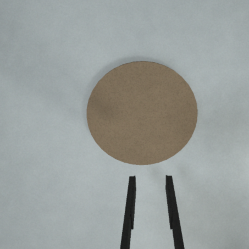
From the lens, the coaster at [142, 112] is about 18 centimetres away.
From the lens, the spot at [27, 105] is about 18 centimetres away.
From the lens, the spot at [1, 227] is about 25 centimetres away.
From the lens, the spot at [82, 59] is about 16 centimetres away.
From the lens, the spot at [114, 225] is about 24 centimetres away.
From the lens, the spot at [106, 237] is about 25 centimetres away.
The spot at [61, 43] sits 16 centimetres from the camera.
